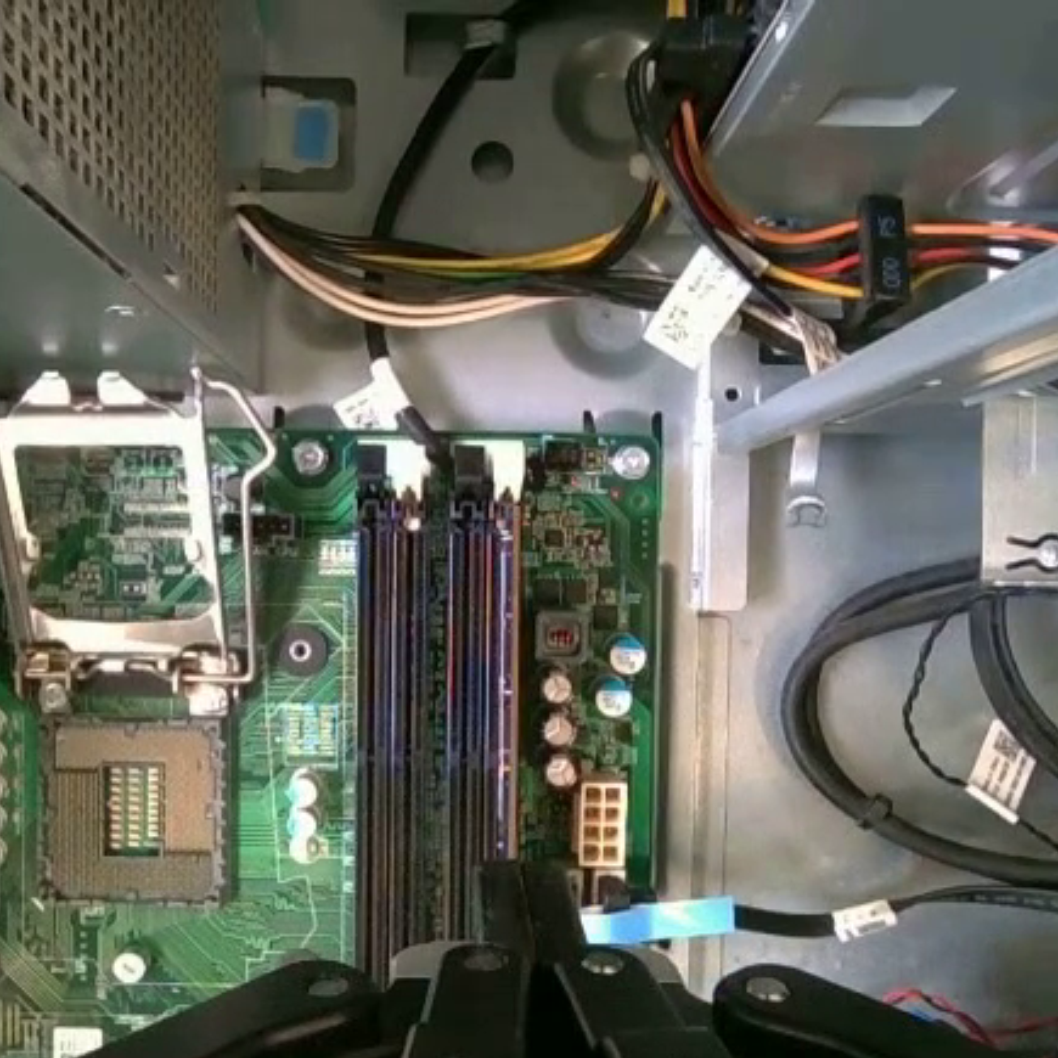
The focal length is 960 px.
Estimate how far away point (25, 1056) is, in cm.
22.0
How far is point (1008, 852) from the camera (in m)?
0.228
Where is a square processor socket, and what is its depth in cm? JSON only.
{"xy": [132, 801], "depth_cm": 21.6}
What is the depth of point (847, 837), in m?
0.232
